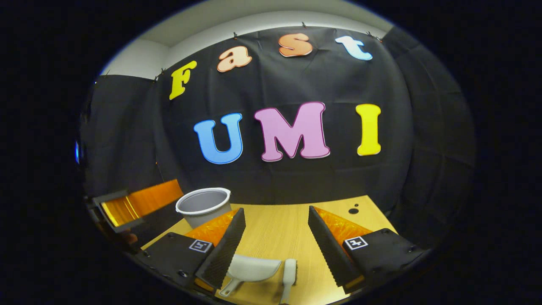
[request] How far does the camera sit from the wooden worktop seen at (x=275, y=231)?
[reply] 16.3 inches
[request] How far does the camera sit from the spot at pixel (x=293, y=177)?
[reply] 21.6 inches
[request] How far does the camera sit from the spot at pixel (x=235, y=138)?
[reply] 21.0 inches
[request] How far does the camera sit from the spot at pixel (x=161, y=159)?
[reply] 23.7 inches
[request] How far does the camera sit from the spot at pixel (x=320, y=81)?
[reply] 16.2 inches
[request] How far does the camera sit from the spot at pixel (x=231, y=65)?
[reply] 17.0 inches
